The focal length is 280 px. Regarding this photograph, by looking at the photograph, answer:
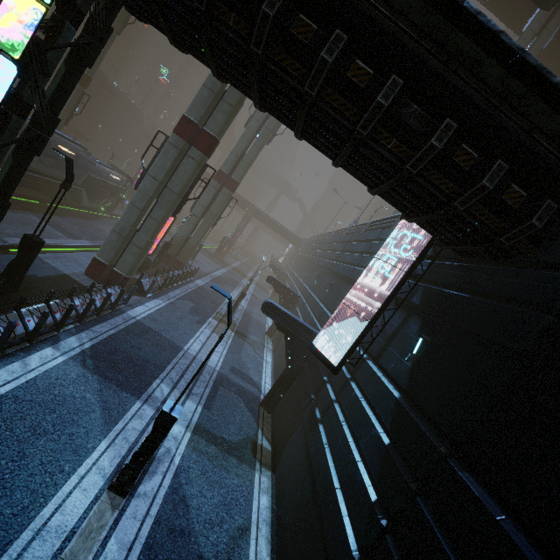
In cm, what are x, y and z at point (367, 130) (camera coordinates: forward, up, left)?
(580, 309, -180)

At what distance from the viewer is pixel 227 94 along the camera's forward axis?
47.7 feet

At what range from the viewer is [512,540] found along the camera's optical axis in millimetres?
3766

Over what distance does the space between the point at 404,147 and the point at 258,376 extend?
15314 millimetres

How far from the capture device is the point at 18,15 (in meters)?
5.54

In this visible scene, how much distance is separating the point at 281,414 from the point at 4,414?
10377 mm

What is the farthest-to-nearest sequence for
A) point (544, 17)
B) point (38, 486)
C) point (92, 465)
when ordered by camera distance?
point (544, 17), point (92, 465), point (38, 486)

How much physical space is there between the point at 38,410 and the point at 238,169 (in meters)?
22.5

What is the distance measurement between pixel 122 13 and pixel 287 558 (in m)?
36.5

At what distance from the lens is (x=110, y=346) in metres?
11.6

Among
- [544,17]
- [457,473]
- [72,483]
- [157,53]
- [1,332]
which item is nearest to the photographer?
[457,473]

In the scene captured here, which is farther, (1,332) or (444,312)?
(1,332)

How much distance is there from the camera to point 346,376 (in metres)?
10.1

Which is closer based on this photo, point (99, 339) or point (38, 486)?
point (38, 486)

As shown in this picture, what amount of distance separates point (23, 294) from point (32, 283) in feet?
3.91

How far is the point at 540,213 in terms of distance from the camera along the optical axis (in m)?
5.70

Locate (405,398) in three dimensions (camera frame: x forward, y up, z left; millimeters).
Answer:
(7406, -3136, -3321)

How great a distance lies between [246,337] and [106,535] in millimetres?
16605

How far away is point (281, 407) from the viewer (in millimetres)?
14500

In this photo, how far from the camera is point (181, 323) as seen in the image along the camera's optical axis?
17.6m

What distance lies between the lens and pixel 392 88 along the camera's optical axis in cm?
533

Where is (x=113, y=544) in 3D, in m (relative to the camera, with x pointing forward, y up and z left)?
(6.05, -5.72, 3.60)

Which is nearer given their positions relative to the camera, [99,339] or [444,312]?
[444,312]
